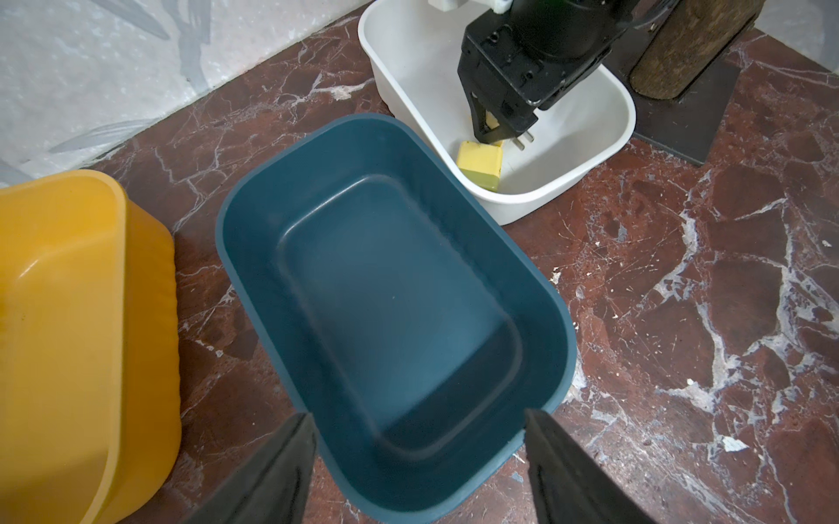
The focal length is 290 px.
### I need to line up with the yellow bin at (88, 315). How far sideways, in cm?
Left 28.3 centimetres

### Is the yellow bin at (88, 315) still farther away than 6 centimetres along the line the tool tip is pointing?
Yes

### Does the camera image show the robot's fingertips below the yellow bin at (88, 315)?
Yes

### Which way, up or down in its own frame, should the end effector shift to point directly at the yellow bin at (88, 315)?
Down

